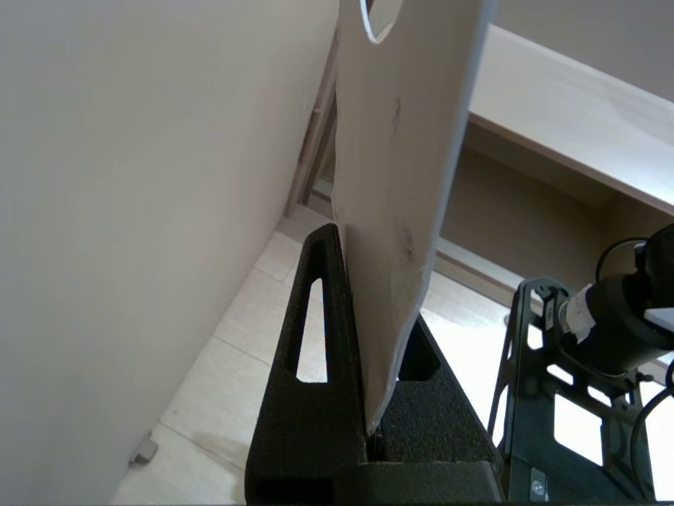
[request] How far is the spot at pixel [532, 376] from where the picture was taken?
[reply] 46.2 cm
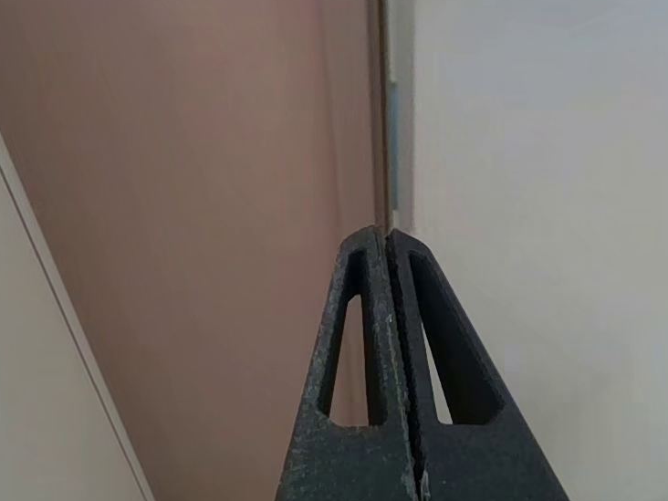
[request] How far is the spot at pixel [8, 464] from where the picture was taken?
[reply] 34.6 cm
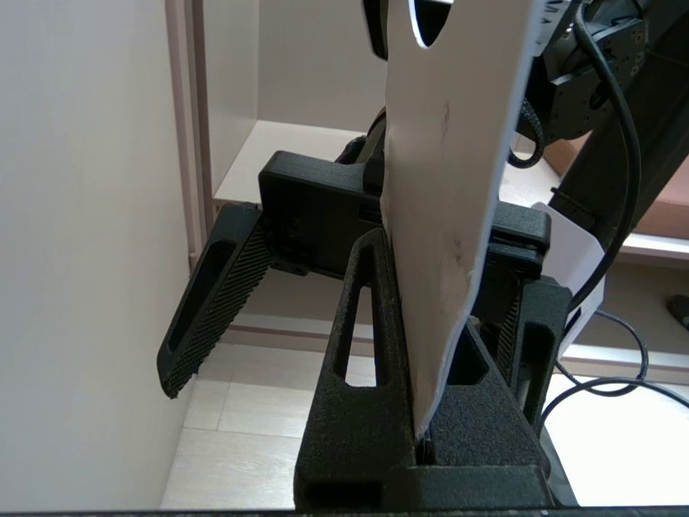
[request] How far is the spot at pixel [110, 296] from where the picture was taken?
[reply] 57.3 cm
